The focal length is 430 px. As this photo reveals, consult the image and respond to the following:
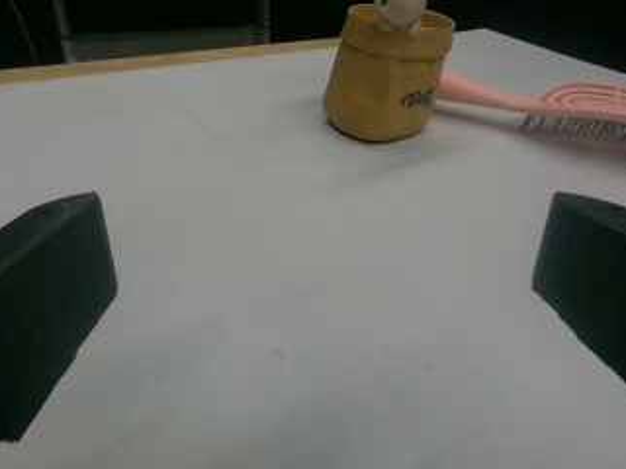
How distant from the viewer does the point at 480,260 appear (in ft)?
0.71

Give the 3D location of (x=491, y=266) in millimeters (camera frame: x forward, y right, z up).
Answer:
(212, 89, -16)

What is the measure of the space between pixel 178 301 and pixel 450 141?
242mm

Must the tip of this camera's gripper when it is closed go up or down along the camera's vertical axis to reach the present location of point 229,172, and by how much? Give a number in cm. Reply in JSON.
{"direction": "up", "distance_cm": 3.3}

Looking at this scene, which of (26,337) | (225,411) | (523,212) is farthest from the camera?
(523,212)

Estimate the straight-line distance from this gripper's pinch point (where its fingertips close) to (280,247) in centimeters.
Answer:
10.2

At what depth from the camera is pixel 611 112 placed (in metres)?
0.31

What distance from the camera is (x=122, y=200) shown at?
0.731ft

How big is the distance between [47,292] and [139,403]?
0.286 feet

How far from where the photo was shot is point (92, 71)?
0.38m

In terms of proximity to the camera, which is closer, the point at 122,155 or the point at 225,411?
the point at 225,411

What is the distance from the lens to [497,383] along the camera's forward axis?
159 millimetres

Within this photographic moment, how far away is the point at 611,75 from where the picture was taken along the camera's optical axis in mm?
509

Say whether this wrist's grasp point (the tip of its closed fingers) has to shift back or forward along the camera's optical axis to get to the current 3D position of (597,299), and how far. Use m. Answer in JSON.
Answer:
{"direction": "back", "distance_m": 0.033}

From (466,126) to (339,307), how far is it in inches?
9.43

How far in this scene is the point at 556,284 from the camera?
8.4cm

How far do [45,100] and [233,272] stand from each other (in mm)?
234

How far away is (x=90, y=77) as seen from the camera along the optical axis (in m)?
0.36

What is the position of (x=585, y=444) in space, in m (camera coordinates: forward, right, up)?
(0.143, 0.092, -0.071)

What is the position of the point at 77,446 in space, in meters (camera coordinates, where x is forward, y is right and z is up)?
(0.125, -0.071, -0.064)

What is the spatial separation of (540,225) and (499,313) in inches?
3.40

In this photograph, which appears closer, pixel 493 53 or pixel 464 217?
pixel 464 217

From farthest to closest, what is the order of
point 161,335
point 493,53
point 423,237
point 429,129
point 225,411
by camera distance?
point 493,53
point 429,129
point 423,237
point 161,335
point 225,411

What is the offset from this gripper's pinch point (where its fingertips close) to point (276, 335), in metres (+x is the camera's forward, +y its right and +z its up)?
(0.057, -0.017, -0.044)

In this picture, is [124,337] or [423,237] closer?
[124,337]

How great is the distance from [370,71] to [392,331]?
18.1 cm

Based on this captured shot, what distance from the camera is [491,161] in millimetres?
307
